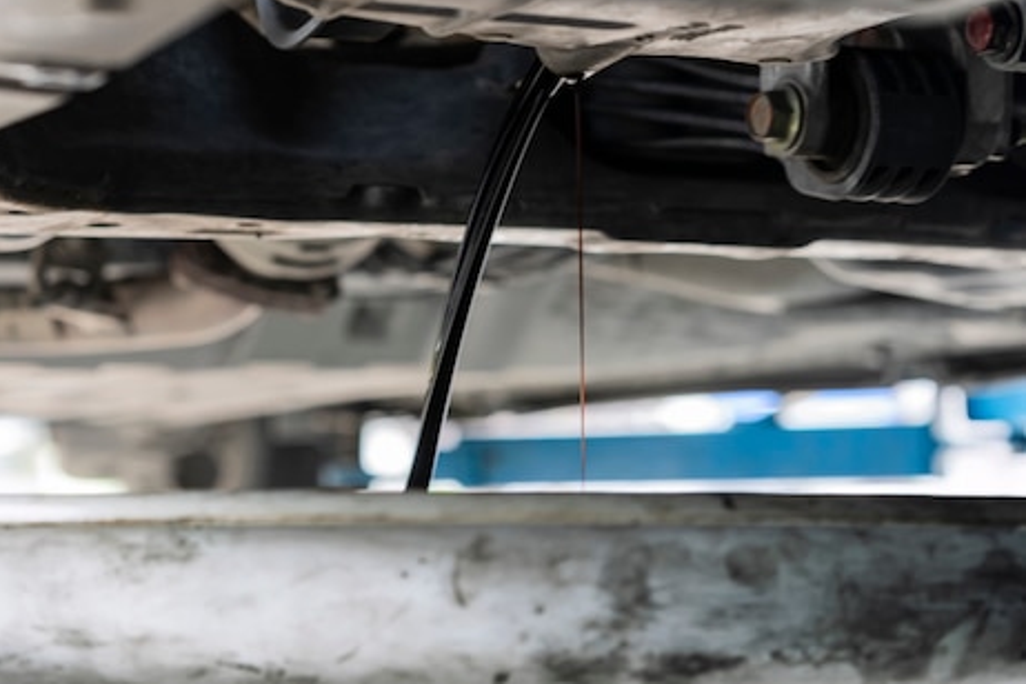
max dimension of the suspension component at (871, 125) (cm) = 12.0
the suspension component at (871, 125) width (real) (cm) = 7.1
the suspension component at (871, 125) camera range (cm) = 118.8
